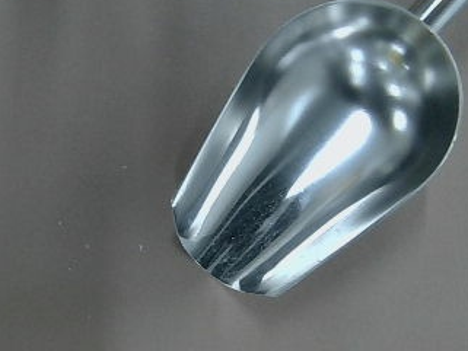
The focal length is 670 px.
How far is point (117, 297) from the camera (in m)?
0.343
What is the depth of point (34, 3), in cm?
35.2
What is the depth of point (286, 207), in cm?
31.6
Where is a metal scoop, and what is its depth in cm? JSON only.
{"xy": [336, 125], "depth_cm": 31.1}
